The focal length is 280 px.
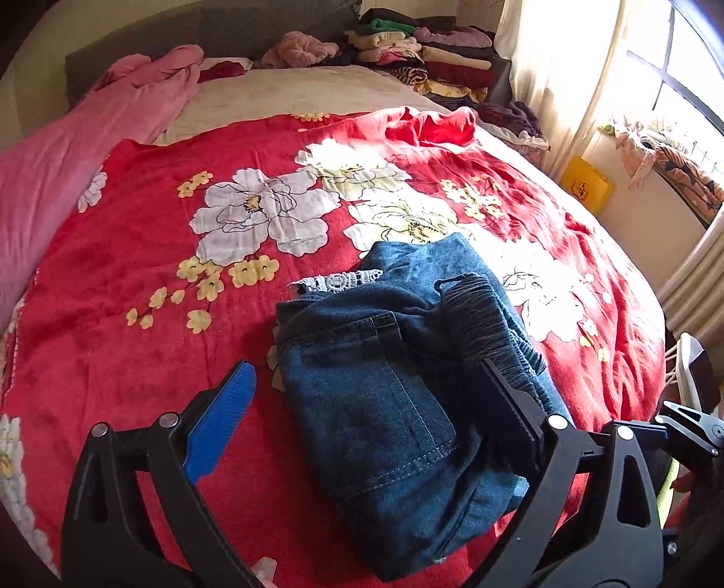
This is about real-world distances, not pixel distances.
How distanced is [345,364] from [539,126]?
1825 mm

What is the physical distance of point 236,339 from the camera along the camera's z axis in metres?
0.19

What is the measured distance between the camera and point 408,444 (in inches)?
5.00

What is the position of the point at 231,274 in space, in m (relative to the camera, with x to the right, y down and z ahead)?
(-0.112, -0.013, 0.224)

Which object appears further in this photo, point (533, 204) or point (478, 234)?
point (533, 204)

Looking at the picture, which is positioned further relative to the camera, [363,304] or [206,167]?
[206,167]

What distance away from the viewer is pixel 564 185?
4.089 feet

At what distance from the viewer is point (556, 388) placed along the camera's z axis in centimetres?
19.0

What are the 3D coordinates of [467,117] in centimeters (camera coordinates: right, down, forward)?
(22.1, -35.8, 47.1)

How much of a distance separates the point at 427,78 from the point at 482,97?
1.404 ft

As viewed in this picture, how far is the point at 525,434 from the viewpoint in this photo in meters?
0.06

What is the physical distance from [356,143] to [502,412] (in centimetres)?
42.3

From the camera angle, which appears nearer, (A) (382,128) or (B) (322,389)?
(B) (322,389)

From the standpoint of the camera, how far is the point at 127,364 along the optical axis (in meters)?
0.16

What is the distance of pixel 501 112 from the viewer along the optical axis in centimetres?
121.2

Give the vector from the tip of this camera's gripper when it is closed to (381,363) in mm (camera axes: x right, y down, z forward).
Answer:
(12, 7, 24)

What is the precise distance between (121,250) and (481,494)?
0.37 m

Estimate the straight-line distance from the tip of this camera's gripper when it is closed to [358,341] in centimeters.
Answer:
3.1

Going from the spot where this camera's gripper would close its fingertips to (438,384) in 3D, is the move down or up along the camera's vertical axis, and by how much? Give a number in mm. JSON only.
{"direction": "down", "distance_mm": 19}

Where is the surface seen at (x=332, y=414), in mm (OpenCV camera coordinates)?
(-15, 68, 141)

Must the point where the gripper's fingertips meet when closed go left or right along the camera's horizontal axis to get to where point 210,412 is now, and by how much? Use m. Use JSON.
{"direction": "left", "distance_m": 0.047}

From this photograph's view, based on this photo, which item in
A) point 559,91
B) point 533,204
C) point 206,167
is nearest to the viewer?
point 206,167

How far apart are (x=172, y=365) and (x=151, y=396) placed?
0.102 ft

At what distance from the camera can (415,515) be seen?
10.3cm

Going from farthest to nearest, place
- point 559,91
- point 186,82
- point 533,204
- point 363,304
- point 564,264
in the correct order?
point 559,91 → point 186,82 → point 533,204 → point 564,264 → point 363,304

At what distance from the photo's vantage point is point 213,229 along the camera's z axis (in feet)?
0.83

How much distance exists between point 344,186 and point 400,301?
8.08 inches
